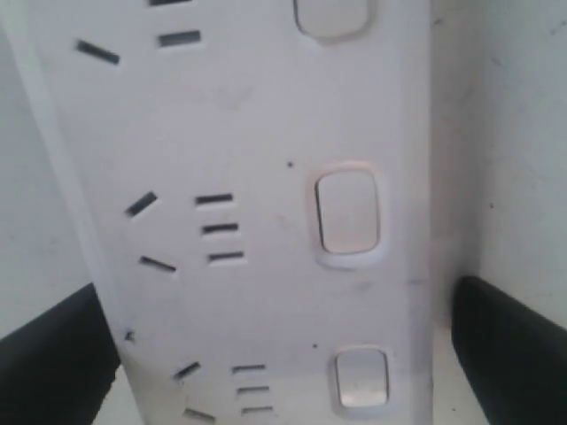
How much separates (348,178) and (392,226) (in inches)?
0.50

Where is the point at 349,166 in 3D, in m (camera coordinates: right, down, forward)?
(0.012, -0.005, 0.076)

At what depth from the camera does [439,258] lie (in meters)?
0.115

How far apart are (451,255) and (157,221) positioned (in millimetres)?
76

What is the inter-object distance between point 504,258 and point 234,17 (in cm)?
9.0

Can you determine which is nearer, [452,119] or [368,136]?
[368,136]

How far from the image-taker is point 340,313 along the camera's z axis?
0.088 metres

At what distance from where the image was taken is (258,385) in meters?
0.095

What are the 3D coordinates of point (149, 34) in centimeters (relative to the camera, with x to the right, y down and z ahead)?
(-2.1, -2.5, 6.9)

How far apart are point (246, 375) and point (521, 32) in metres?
0.093

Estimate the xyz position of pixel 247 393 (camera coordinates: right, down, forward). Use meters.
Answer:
(-0.008, 0.044, 0.097)

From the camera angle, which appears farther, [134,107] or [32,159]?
[32,159]

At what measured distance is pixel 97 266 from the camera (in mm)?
87

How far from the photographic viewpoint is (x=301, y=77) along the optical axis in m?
0.070

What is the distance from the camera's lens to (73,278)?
124 mm

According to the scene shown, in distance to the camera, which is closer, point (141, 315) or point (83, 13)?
point (83, 13)

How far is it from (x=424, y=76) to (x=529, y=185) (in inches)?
2.04

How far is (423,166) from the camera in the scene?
3.03 inches

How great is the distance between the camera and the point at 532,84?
9.5 cm

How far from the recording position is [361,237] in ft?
0.267

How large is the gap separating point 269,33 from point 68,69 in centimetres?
3.4
